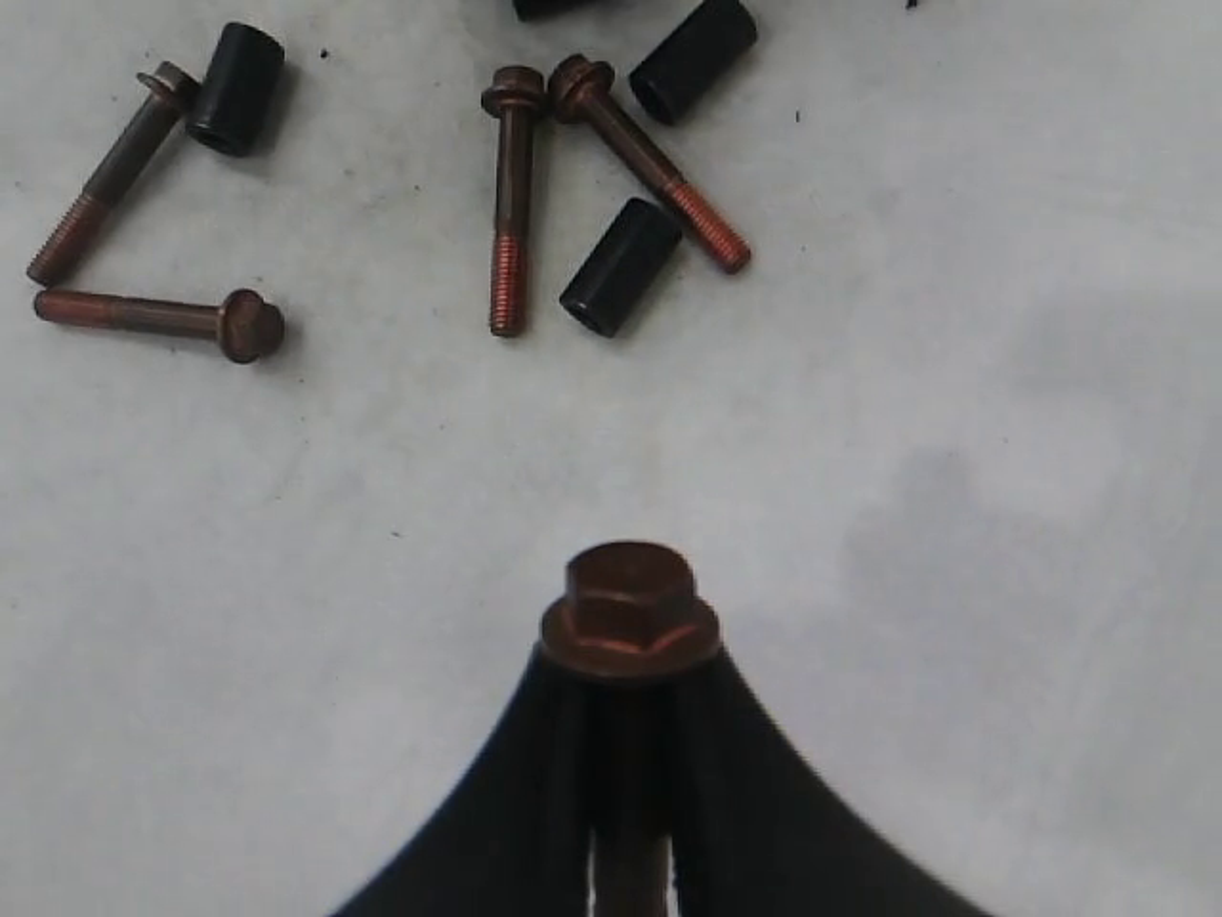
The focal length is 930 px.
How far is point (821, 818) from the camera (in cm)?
7.6
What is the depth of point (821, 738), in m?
0.218
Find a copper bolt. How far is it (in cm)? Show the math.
Position in the image: (249, 325)
Edge pixels: (75, 325), (283, 325)
Size in the image = 283 − 75 = 208 px
Physical size ≈ 5.5 cm
Distance = focal length × physical size / size in the image = 930 × 5.5 / 208 = 24.6 cm
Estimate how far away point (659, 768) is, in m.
0.099
